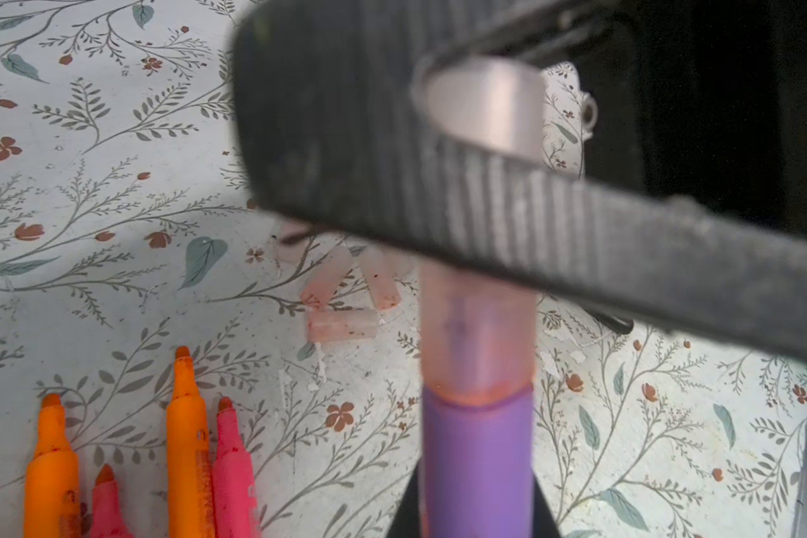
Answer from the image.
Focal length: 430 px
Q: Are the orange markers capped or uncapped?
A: They look uncapped, with their tips showing.
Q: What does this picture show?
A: A dark ridged gripper is close to the camera around a purple pen-like item with a translucent pinkish end, above a white floral-patterned surface with orange and pink markers and several small translucent pieces on it.
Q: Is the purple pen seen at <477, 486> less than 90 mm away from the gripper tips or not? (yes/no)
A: Yes
